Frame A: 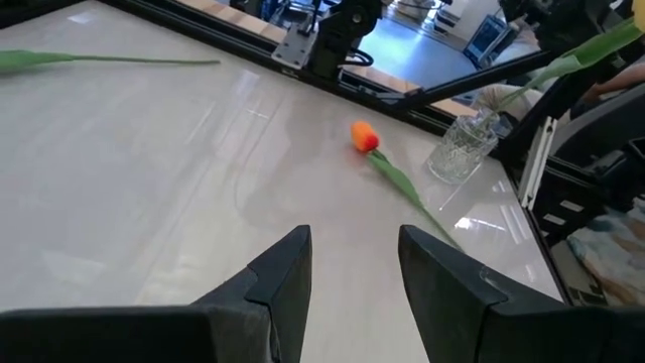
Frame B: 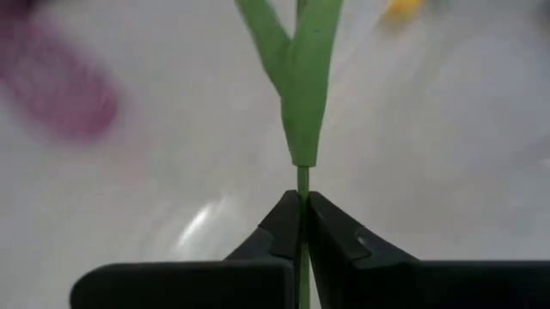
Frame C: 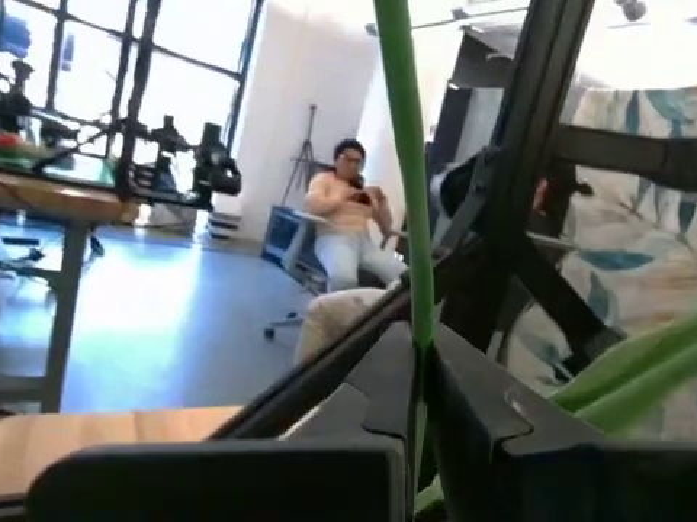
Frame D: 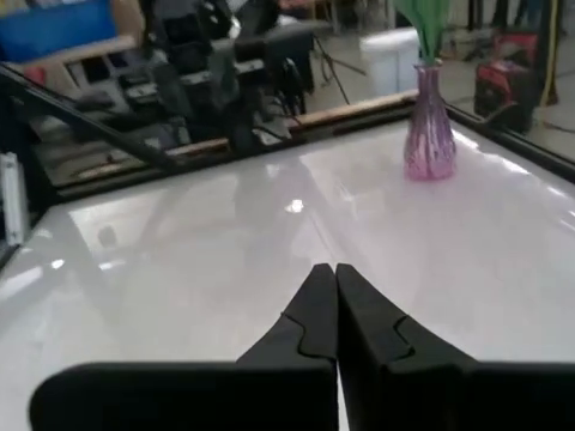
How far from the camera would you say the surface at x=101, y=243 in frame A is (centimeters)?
The distance from the camera to the surface at x=101, y=243 in frame A is 24.6 centimetres.

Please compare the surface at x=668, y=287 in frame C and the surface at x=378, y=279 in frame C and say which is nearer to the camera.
When the surface at x=668, y=287 in frame C and the surface at x=378, y=279 in frame C are compared by distance to the camera, the closer is the surface at x=668, y=287 in frame C.

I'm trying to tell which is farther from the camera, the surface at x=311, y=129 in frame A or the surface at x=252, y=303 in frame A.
Out of the surface at x=311, y=129 in frame A and the surface at x=252, y=303 in frame A, the one further from the camera is the surface at x=311, y=129 in frame A.

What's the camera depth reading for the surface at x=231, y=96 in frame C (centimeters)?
Relative to the camera, the surface at x=231, y=96 in frame C sits at a depth of 380.4 centimetres.

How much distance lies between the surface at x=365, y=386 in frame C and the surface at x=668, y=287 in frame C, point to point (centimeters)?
The real-world distance between the surface at x=365, y=386 in frame C and the surface at x=668, y=287 in frame C is approximately 203.0 centimetres.

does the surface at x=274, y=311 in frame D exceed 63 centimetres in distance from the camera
no

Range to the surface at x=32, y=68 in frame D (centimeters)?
The z-distance from the camera to the surface at x=32, y=68 in frame D is 217.7 centimetres.

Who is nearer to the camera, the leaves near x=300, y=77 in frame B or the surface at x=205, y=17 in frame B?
Between the leaves near x=300, y=77 in frame B and the surface at x=205, y=17 in frame B, the lens is nearest to the leaves near x=300, y=77 in frame B.

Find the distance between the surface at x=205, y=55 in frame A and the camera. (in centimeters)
The surface at x=205, y=55 in frame A is at a depth of 48.2 centimetres.

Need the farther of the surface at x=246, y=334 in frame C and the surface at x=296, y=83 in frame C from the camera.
Given the surface at x=246, y=334 in frame C and the surface at x=296, y=83 in frame C, the farther one from the lens is the surface at x=296, y=83 in frame C.

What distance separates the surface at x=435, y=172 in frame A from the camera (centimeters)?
Relative to the camera, the surface at x=435, y=172 in frame A sits at a depth of 47.9 centimetres.

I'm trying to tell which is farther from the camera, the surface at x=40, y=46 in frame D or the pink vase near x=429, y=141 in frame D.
Out of the surface at x=40, y=46 in frame D and the pink vase near x=429, y=141 in frame D, the one further from the camera is the surface at x=40, y=46 in frame D.

